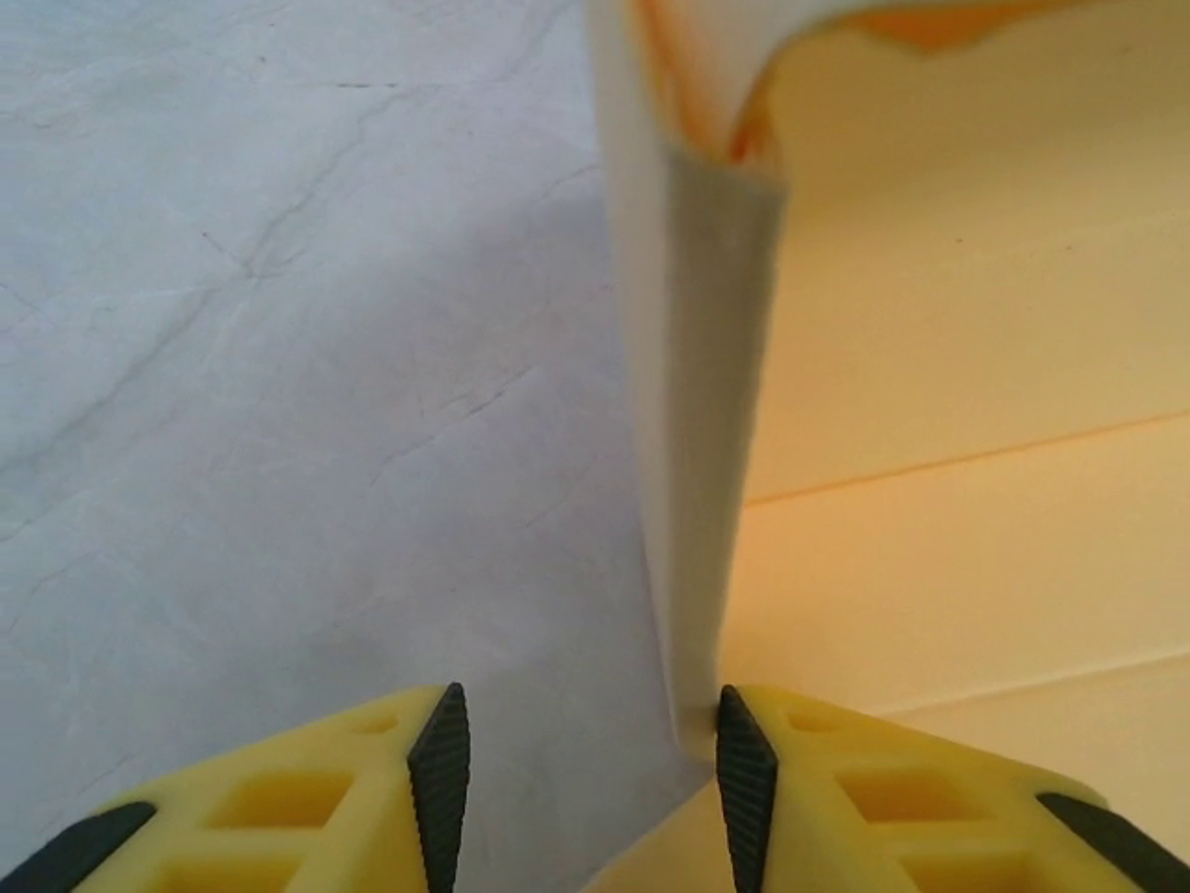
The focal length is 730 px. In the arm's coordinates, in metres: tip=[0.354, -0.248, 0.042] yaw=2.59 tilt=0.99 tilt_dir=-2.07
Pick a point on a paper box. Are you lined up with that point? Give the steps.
Paper box: at (1010, 367)
Spot straight below the gripper: (603, 754)
Error right in the picture ≈ 0.061 m
Error up in the picture ≈ 0.046 m
Picture right, in the arm's axes = (cos(yaw), sin(yaw)) = (cos(2.59), sin(2.59)) = (-0.852, 0.524)
Picture up, in the arm's axes = (-sin(yaw), cos(yaw)) = (-0.524, -0.852)
Move = error right · picture right + error up · picture up = 0.061 · (-0.852, 0.524) + 0.046 · (-0.524, -0.852) = (-0.076, -0.007) m
Target = tip + move = (0.354, -0.248) + (-0.076, -0.007) = (0.278, -0.255) m
Length of the move = √((-0.076)² + (-0.007)²) = 0.076 m
Lined up (within 0.02 m)? 0.076 ≥ 0.02, so no
